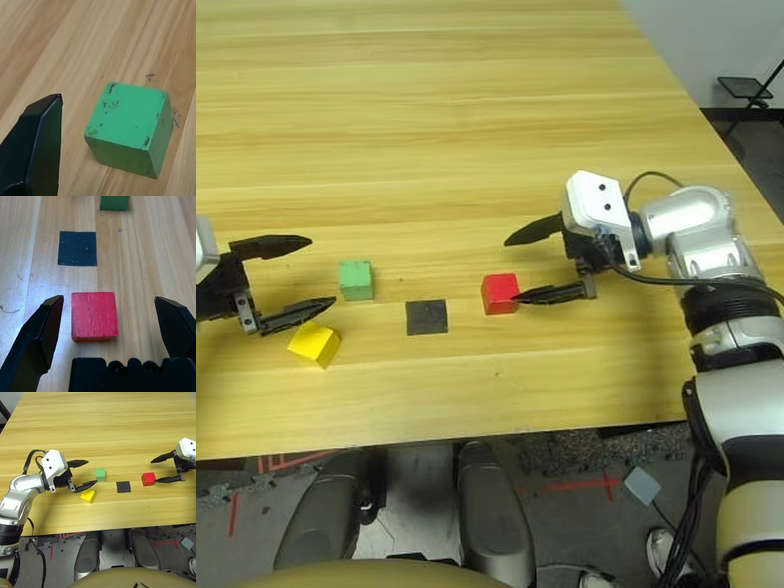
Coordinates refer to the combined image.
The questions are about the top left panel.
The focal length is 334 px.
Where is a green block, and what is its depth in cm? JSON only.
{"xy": [130, 126], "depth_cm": 19.0}
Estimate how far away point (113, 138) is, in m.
0.187
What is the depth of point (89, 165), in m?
0.225
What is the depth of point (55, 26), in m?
0.322
